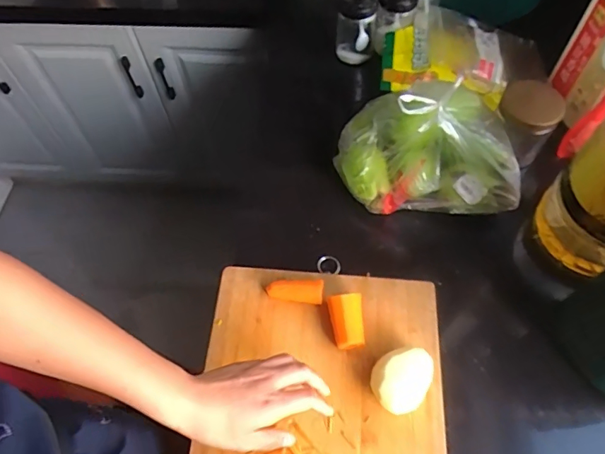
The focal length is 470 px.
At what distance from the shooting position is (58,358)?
362 mm

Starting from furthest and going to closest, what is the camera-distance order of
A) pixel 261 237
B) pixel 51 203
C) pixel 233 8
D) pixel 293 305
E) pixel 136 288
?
pixel 136 288 → pixel 261 237 → pixel 51 203 → pixel 233 8 → pixel 293 305

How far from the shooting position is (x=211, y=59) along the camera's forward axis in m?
0.998

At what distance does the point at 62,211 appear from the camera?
4.800 ft

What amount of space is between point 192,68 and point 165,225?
2.190 ft

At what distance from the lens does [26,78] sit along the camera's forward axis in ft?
3.396

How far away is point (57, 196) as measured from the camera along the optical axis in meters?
1.428

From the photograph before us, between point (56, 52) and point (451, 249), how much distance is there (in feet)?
2.885

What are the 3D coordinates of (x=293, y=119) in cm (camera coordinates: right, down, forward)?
(-2.4, -29.4, 129.0)

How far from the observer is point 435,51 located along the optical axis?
29.97 inches

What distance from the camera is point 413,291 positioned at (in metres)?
0.591

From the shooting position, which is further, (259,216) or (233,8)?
(259,216)

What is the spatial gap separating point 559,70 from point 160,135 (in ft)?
3.024

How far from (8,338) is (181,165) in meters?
1.046

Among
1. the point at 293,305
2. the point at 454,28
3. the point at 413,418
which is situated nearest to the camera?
the point at 413,418

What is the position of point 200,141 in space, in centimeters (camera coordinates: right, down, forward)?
(-27.7, -23.3, 127.5)

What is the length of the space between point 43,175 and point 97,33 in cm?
60.1

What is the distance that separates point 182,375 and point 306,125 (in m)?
1.005

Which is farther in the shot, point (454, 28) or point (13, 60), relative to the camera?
point (13, 60)

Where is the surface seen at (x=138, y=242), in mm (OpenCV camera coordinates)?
(-556, 54, 1591)

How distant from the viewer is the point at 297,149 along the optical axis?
1391mm

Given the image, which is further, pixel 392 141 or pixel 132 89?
pixel 132 89

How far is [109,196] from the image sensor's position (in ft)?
4.779
